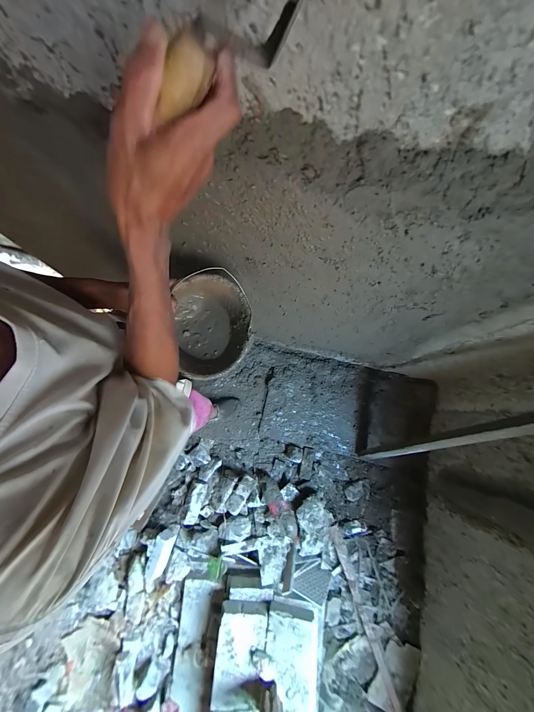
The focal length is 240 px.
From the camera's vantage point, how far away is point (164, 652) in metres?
1.22

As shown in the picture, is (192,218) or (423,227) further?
(192,218)

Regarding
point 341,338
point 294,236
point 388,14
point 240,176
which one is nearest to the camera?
point 388,14

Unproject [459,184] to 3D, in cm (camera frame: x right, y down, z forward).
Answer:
(27.6, -24.6, 34.7)

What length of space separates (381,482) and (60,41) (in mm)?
1813

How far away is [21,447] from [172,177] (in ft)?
0.75

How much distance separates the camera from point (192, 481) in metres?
1.36

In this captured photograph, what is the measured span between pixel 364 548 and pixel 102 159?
184.1 centimetres

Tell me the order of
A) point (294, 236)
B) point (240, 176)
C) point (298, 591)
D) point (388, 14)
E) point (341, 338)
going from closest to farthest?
1. point (388, 14)
2. point (240, 176)
3. point (294, 236)
4. point (341, 338)
5. point (298, 591)

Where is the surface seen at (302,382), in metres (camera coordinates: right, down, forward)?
(0.212, 0.157, 1.441)

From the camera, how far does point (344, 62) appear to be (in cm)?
26.9

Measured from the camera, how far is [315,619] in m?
1.10

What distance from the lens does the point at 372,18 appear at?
0.24m

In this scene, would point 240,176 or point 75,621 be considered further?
point 75,621

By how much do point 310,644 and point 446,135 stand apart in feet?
5.62

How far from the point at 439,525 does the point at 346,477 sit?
46.8cm

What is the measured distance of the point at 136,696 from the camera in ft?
3.78

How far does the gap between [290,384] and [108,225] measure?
1.09 meters

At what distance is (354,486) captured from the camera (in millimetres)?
1373

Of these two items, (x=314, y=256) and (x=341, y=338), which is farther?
(x=341, y=338)

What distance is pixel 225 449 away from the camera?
1.43 metres

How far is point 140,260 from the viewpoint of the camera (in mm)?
245

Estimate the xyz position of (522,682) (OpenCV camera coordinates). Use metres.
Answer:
(0.825, 1.056, 0.782)
